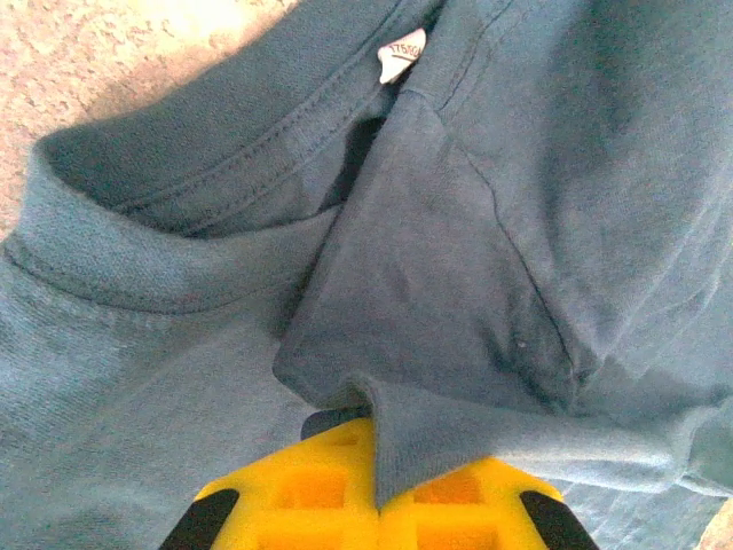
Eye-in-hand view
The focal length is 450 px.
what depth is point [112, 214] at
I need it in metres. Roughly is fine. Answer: Maybe 0.08m.
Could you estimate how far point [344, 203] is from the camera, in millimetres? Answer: Point [344, 203] sits about 119mm away.
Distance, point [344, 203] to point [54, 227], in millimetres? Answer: About 64mm.
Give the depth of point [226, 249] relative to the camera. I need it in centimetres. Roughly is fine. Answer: The depth is 9cm.
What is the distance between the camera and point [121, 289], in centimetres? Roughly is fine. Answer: Close to 9cm.
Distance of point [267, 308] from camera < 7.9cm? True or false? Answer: False.
